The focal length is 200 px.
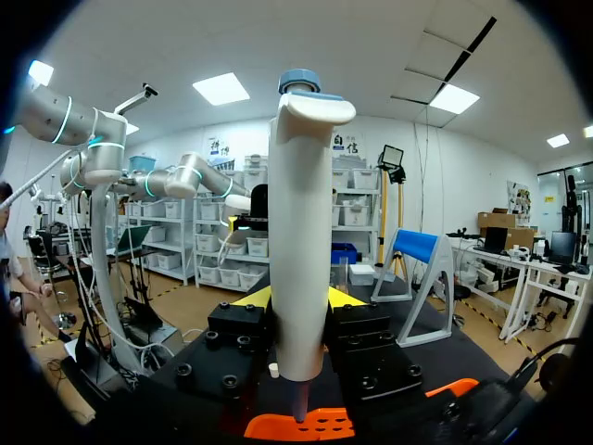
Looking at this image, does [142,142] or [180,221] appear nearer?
[180,221]

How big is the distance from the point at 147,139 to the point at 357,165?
429.7 cm

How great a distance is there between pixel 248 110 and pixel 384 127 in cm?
211.0

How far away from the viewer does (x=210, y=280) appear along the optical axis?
2313mm

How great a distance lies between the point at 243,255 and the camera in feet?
7.75

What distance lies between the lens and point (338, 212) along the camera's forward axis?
2.11 m

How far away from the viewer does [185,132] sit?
3010 millimetres

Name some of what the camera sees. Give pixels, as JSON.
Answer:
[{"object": "pipette", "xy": [298, 213]}]

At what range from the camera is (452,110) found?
1850 millimetres

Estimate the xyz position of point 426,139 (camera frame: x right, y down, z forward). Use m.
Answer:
(2.038, -1.252, 2.499)

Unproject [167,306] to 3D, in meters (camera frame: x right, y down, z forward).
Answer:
(-1.514, 1.015, 1.670)

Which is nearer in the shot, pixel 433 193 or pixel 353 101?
pixel 353 101

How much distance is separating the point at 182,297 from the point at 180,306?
0.27 meters

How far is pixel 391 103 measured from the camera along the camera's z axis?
7.079 feet

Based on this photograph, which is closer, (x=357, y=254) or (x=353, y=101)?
(x=357, y=254)

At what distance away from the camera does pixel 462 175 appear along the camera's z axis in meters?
2.41

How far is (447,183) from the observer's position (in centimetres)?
246.8

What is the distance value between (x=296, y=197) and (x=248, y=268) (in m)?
2.59
